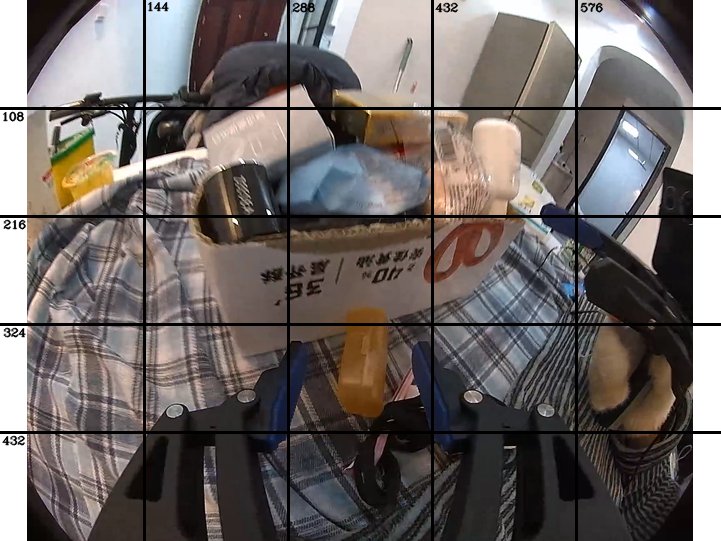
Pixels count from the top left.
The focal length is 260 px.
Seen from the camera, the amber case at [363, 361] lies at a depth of 125 mm.
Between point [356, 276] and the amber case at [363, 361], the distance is 43 mm.
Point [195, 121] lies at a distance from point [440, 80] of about 1535 mm.
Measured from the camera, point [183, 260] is 177 mm away.
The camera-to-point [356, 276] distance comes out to 130 mm.
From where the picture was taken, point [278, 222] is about 92 mm away.
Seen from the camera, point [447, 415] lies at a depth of 66 mm.
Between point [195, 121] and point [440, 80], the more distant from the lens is point [440, 80].
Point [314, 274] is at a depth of 114 mm.
